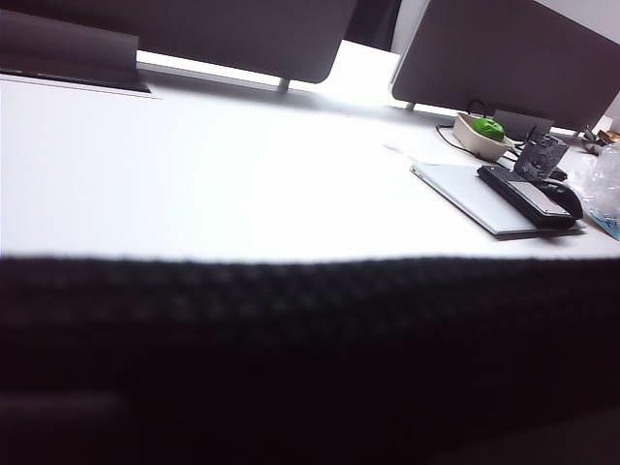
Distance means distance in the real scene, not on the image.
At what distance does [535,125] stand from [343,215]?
129.8 centimetres

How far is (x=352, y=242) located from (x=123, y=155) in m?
0.28

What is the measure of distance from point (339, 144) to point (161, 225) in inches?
17.67

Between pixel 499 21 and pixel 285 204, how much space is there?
0.97 m

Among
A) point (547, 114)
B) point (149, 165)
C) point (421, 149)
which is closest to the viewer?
point (149, 165)

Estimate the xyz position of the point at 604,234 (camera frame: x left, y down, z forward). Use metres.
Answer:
(-0.571, 0.002, 0.883)

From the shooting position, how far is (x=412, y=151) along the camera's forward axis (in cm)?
92.1

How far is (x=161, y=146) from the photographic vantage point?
1.844 feet

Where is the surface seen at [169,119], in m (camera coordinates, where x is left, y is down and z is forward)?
(0.217, -0.166, 0.641)

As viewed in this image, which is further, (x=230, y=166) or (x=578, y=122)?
(x=578, y=122)

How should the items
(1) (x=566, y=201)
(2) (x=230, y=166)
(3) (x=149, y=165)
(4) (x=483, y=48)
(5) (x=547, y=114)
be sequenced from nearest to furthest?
(3) (x=149, y=165) → (2) (x=230, y=166) → (1) (x=566, y=201) → (4) (x=483, y=48) → (5) (x=547, y=114)

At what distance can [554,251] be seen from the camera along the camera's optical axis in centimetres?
72.0

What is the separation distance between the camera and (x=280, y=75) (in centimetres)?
93.7

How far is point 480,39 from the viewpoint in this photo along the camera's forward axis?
1.19m

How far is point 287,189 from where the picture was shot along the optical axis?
1.913 ft

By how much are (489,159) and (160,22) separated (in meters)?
0.77

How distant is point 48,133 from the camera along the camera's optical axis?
0.50 meters

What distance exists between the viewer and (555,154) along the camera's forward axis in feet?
3.25

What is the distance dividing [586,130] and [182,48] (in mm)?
1531

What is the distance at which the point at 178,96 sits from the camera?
732mm

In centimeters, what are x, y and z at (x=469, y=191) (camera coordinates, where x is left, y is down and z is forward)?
(-27.2, -7.6, 79.3)

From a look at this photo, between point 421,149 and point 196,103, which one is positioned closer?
point 196,103

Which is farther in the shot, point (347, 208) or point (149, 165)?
point (347, 208)
